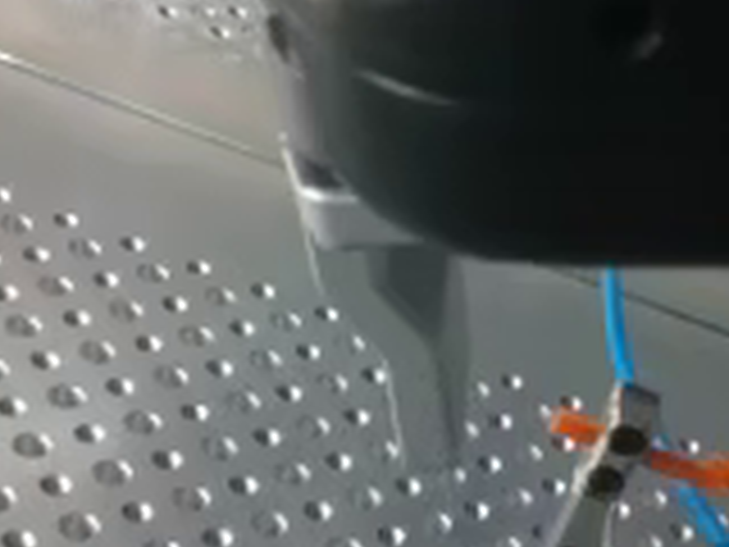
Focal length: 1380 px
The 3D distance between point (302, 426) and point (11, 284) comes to 9 centimetres.
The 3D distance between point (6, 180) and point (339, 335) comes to 11 centimetres.
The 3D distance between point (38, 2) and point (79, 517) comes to 24 centimetres.
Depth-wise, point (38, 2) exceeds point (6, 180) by 8 centimetres.
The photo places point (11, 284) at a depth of 40 centimetres.
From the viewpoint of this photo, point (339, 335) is 42 centimetres away.
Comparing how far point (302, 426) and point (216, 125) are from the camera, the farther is point (216, 125).
